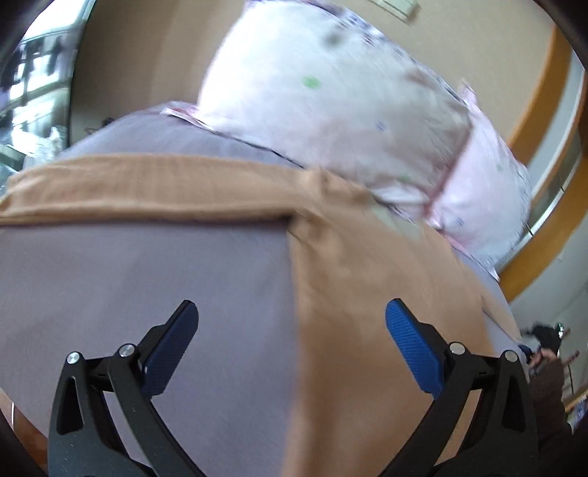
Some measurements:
Of pixel (113,266) and pixel (181,214), which has the smaller depth?
[A] pixel (113,266)
[B] pixel (181,214)
[A] pixel (113,266)
Of pixel (262,414) and pixel (237,284), which has the smaller depth?
[A] pixel (262,414)
[B] pixel (237,284)
[A] pixel (262,414)
Of pixel (226,236) and pixel (166,274), which has the smaller depth?
[A] pixel (226,236)
[B] pixel (166,274)
[B] pixel (166,274)
